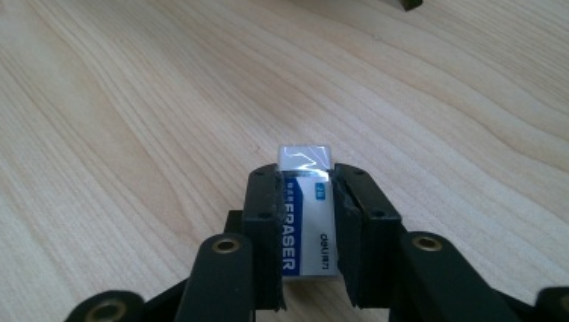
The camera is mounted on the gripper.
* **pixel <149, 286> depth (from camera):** 10.2 centimetres
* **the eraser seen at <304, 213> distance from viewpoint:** 8.3 centimetres
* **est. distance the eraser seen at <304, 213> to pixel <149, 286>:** 5.8 centimetres
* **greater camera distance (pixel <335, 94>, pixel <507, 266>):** pixel <335, 94>
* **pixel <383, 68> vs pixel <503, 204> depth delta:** 2.4 centimetres
